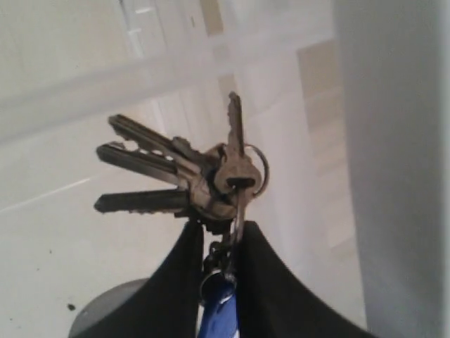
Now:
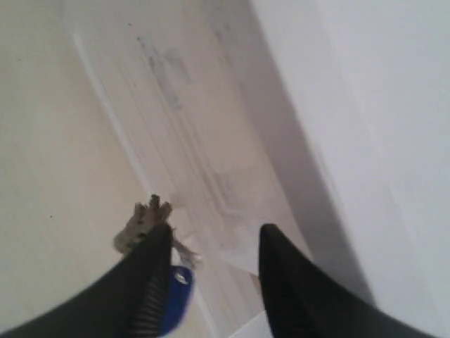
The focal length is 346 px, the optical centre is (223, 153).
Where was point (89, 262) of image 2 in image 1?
[31, 45]
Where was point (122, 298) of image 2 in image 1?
on the gripper
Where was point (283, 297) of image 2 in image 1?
on the gripper
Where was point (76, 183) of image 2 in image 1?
out of view
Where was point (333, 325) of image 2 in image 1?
on the gripper
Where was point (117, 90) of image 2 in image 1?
out of view
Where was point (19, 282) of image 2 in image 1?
out of view
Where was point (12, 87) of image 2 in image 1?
out of view
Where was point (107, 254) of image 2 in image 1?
[54, 43]
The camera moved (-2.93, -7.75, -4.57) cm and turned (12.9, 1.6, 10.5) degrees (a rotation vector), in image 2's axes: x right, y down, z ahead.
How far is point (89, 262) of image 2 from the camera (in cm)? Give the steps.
Match in image 1: (31, 45)
Lens distortion: small
Without the rotation = (31, 45) rotated by (-12.9, -1.6, -10.5) degrees = (15, 161)
Shift in y = 161 - 262 = -101 px
Pixels from centre = 161 - 153 = 8 px
Depth = (focal length * move down - pixels from centre * move ahead) / shift = (346 * (-7.75) - 8 * (-4.57)) / (-101) = (-2681.5 - (-36.56)) / (-101) = -2644.94 / (-101) = 26.2 cm
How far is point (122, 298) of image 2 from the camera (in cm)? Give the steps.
Match in image 1: it moves with the camera, so can't triangulate
Depth by eye ≈ 7.2 cm
